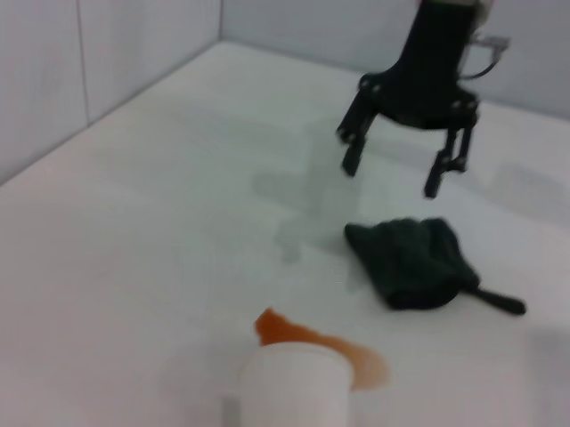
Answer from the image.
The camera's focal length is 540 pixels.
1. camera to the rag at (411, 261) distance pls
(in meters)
0.486 meters from the camera.
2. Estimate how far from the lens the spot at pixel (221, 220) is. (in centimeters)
Somewhere near 53.2 centimeters.
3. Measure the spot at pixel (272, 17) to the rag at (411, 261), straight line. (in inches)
Close to 22.0 inches.
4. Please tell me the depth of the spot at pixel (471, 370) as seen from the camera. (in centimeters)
The depth is 42.3 centimeters.
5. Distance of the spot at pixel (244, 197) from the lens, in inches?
About 22.4 inches from the camera.
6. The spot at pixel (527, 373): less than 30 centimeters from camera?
nope
